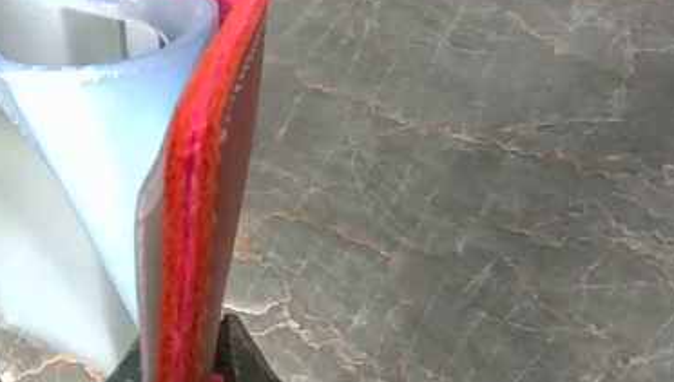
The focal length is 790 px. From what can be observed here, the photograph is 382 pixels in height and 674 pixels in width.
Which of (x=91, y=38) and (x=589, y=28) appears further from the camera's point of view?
(x=589, y=28)

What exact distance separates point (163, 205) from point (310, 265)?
222 mm

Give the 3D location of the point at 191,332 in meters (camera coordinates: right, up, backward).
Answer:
(-0.014, -0.014, -0.074)

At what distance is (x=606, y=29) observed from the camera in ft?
0.895

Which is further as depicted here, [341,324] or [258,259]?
[258,259]

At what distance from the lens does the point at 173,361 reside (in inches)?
2.93

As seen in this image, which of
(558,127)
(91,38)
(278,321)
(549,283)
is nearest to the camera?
(91,38)

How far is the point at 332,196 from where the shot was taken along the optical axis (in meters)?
0.300

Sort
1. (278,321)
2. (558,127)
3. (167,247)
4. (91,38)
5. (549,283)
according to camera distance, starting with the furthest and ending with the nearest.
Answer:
(278,321)
(558,127)
(549,283)
(91,38)
(167,247)

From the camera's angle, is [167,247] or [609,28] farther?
[609,28]

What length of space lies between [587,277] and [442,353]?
0.048 metres

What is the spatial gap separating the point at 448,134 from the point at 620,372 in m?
0.099

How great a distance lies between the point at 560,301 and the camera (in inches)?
9.54

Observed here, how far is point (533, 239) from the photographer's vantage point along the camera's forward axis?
254 millimetres

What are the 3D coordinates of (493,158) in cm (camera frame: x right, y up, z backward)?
(5.0, 1.0, -27.3)

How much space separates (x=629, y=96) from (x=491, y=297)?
0.243 ft

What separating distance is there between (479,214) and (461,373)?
0.174 feet

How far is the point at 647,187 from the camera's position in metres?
0.245

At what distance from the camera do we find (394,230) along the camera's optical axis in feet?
0.921

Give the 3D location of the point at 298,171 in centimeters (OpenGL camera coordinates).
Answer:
(-1.6, 0.8, -31.3)

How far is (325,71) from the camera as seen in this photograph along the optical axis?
1.073 feet

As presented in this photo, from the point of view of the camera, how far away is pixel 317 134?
1.035 feet
